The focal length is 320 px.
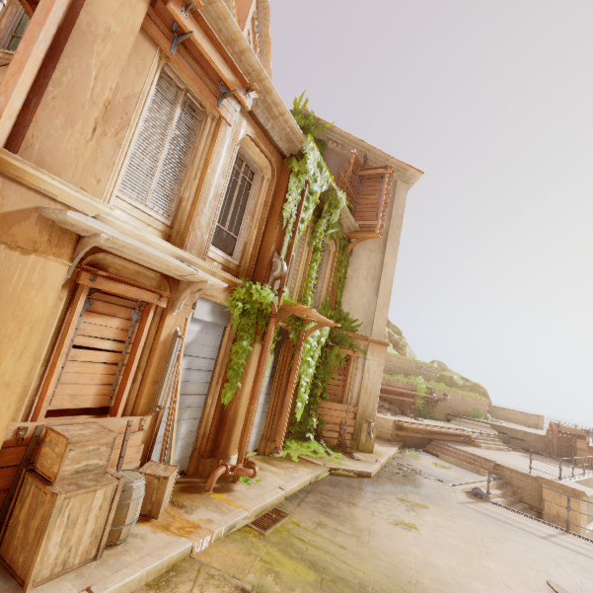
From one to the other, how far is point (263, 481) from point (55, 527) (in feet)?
16.1

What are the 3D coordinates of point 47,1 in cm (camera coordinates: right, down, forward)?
(-309, -368, 395)

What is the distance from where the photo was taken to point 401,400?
19660mm

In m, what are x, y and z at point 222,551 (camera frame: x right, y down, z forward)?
(-1.18, 4.08, 5.13)

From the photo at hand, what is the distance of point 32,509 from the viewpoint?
3852mm

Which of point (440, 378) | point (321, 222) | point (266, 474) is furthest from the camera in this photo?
point (440, 378)

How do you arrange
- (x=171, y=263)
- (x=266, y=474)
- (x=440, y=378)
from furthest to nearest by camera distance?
1. (x=440, y=378)
2. (x=266, y=474)
3. (x=171, y=263)

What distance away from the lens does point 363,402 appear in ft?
42.9

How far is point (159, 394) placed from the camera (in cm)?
597

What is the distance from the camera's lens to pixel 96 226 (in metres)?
4.07

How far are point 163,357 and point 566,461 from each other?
25403 mm

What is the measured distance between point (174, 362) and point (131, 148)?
383 cm

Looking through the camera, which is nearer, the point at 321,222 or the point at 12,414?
the point at 12,414

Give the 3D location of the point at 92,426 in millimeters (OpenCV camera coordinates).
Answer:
(-2914, 1860, 4592)

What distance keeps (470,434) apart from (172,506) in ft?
55.2

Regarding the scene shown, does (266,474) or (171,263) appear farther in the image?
(266,474)

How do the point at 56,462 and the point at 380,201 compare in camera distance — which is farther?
the point at 380,201

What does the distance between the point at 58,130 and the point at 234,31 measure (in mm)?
4093

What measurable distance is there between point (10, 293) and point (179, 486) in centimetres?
498

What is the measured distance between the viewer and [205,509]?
5.96 meters

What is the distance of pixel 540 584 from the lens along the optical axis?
6094 mm

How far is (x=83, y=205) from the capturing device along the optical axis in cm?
426

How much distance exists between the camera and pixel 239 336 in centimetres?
777
